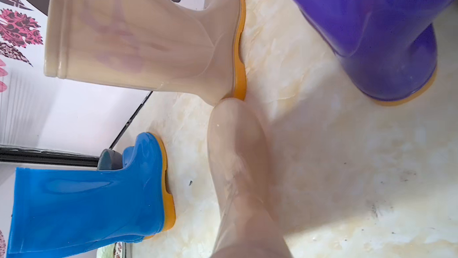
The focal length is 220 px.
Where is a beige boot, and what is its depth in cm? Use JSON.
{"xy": [123, 38], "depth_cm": 25.1}
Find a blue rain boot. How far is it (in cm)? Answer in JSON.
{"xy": [79, 210], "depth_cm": 37.1}
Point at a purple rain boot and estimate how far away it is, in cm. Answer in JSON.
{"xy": [372, 6], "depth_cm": 12.2}
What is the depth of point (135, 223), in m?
0.43
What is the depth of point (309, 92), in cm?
29.3
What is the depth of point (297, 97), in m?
0.30
